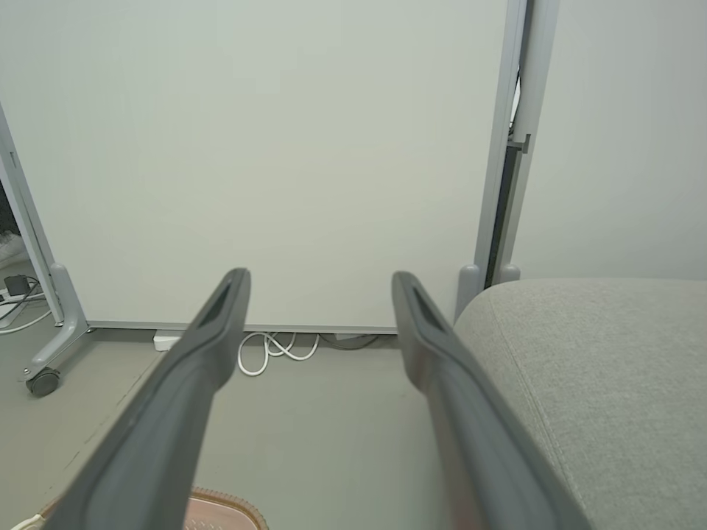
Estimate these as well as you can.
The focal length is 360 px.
range to the surface at (151, 302):
848 mm
the seat at pixel (650, 368) depth estimate:
317 mm
the surface at (548, 90) depth from viewpoint:
632 mm
distance from camera to the surface at (85, 92):
634 mm
less depth (the surface at (662, 257) vs the surface at (674, 301)):
The surface at (674, 301)
depth reading for the surface at (527, 223):
742 mm
